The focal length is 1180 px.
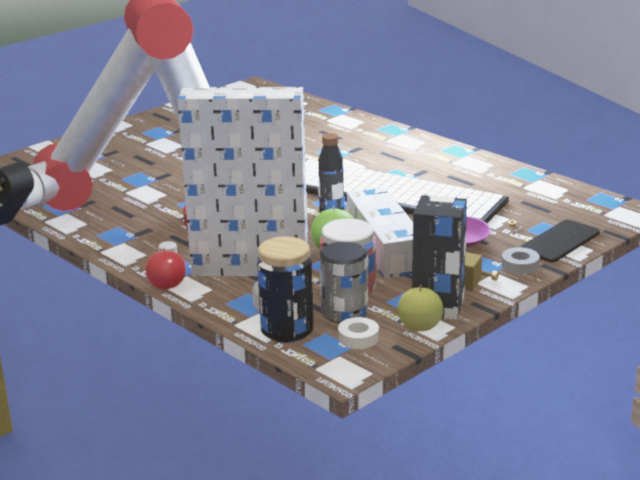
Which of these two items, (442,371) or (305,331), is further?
(442,371)

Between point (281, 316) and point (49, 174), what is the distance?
1.994 feet

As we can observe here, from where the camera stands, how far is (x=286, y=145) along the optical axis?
1.876 metres

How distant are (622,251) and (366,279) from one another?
52.5 cm

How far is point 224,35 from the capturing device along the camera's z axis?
653.1 cm

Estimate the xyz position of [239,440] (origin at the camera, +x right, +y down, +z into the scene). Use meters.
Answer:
(-0.213, 0.530, 3.126)

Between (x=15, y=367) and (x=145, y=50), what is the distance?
178.8 cm

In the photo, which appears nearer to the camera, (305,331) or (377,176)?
(305,331)

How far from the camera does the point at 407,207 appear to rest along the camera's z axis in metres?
2.187

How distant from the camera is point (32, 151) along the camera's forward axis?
8.268 ft

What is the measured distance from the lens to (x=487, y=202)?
7.183 feet

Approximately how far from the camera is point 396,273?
1.964 meters

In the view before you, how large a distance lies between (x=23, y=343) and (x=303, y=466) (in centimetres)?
107.2

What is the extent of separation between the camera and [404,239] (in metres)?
1.944

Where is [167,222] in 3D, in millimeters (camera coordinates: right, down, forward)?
(-282, -32, 2184)

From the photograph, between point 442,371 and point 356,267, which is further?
point 442,371

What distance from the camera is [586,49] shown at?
552.8cm

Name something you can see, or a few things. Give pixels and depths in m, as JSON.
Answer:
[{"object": "box", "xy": [385, 229], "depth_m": 1.980}]
